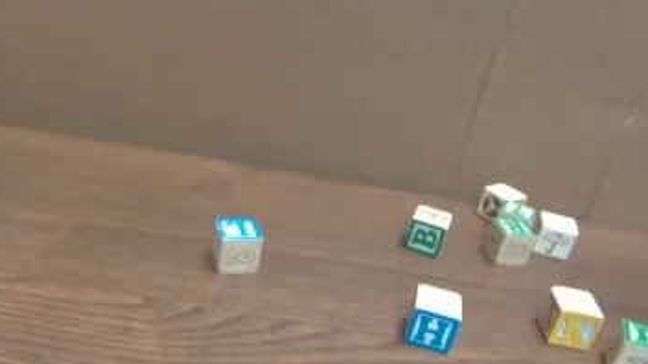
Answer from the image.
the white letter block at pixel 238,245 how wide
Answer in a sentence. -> I'd estimate 3.5 cm.
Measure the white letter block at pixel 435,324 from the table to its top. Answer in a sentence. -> Its top is 3.1 cm up.
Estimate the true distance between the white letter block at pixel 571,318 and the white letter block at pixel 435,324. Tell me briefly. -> Somewhere around 10.4 cm.
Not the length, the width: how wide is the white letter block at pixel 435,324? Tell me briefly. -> About 2.9 cm, judging by the image.
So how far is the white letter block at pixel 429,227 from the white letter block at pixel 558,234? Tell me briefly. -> Just about 12.5 cm.
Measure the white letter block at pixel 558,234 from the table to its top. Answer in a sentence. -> I'd say 3.1 cm.
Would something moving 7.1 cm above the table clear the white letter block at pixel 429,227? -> Yes
